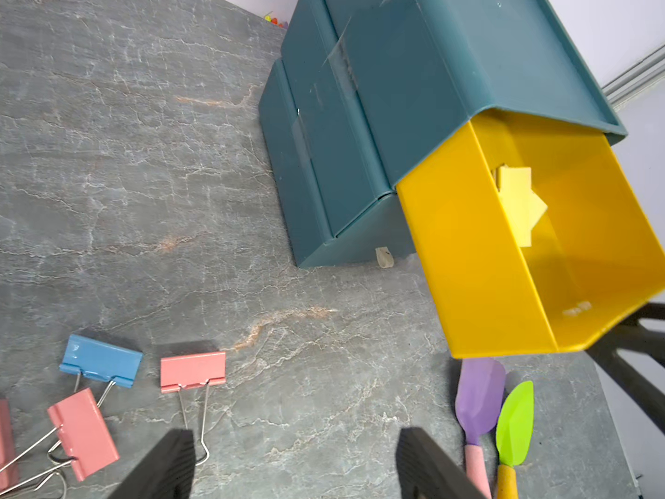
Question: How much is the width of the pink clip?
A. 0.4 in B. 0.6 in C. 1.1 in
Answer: C. 1.1 in

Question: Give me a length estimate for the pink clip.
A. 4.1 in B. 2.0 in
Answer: B. 2.0 in

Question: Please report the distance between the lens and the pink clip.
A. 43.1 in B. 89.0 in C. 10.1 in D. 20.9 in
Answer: C. 10.1 in

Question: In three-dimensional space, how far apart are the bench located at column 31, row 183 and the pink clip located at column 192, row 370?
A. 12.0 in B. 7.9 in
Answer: B. 7.9 in

